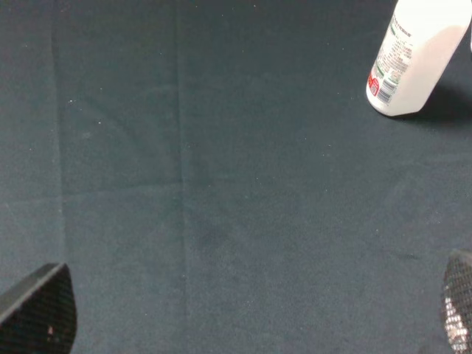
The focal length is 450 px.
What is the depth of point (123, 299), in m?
0.339
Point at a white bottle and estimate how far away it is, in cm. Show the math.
Location: (426, 29)
Endpoints: (383, 40), (446, 64)
Span in the image = √((446 − 383)² + (64 − 40)²) = 67 px
True span ≈ 5.4 cm
Depth = focal length × true span / span in the image = 450 × 5.4 / 67 = 36.3 cm
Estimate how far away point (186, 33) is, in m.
0.477
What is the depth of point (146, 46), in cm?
46.6
